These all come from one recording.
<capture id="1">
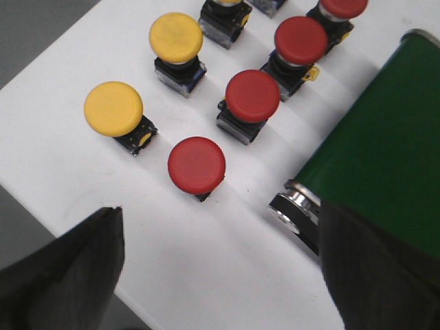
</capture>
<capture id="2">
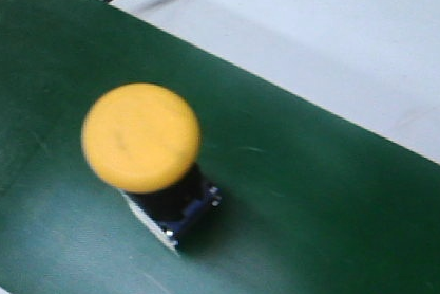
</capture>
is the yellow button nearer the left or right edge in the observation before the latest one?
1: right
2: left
2
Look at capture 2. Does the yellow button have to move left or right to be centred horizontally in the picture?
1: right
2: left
1
